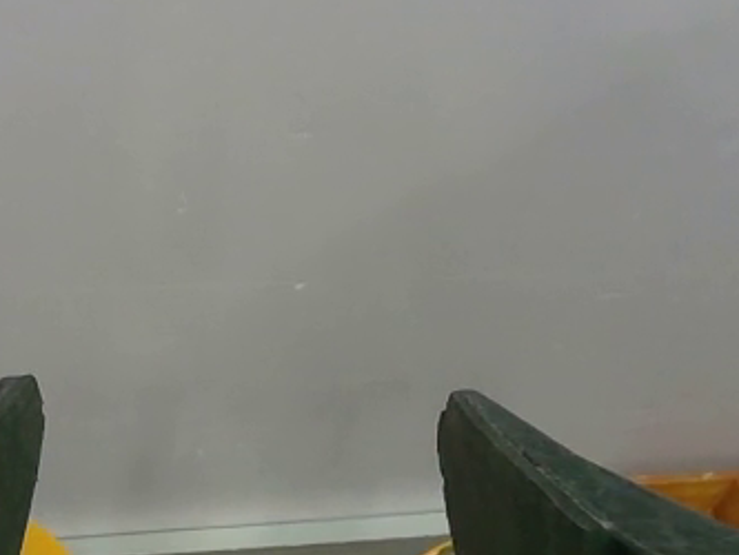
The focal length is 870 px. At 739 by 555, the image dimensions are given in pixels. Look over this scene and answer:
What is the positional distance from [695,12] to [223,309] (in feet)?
0.933

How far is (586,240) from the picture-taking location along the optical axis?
1.714ft

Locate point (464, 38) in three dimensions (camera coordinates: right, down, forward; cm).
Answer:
(4.3, -11.1, 41.6)

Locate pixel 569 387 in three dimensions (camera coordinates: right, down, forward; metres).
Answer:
(0.135, 0.075, 0.614)

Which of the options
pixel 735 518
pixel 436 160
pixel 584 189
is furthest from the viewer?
pixel 735 518

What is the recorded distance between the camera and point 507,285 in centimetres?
53.3

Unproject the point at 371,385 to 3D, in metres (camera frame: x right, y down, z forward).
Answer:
(0.001, 0.070, 0.570)

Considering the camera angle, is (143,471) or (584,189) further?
(143,471)

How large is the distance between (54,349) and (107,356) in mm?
32

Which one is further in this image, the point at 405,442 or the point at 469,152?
the point at 405,442

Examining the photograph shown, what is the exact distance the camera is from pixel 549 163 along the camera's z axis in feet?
1.564

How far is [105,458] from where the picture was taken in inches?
22.25

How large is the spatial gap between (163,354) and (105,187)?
0.415 feet

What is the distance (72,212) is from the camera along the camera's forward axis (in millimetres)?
430

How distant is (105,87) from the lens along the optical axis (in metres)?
0.389

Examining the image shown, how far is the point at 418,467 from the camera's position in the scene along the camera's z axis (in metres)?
0.643

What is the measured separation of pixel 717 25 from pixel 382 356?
0.257 metres

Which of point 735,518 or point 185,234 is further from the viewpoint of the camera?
point 735,518

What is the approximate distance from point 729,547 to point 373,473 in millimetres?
565

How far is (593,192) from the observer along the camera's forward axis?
1.634 ft

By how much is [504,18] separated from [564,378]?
0.905 ft

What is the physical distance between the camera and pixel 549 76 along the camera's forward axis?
0.441 metres

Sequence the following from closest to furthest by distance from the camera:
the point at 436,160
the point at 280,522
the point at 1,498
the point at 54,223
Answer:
the point at 1,498 → the point at 54,223 → the point at 436,160 → the point at 280,522
